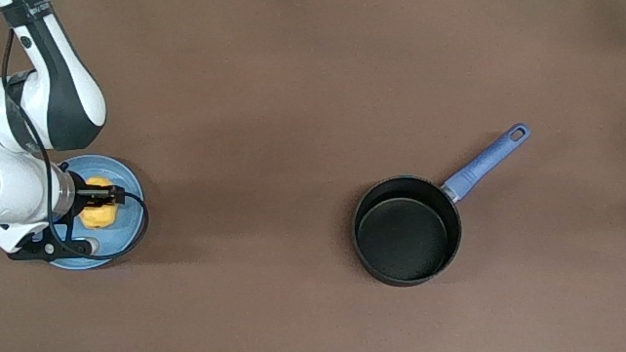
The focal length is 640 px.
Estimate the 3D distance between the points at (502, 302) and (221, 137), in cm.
55.7
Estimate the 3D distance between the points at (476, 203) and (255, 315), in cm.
41.7
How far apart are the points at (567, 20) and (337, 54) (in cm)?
44.0
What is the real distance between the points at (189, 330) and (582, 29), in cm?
89.4
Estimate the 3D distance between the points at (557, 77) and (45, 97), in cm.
86.6
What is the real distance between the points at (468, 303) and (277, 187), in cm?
37.4
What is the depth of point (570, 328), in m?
1.026
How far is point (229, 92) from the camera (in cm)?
116.2
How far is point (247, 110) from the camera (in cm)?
114.7
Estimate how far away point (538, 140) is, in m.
1.129
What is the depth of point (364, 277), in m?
1.050
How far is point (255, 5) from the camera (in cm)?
122.1
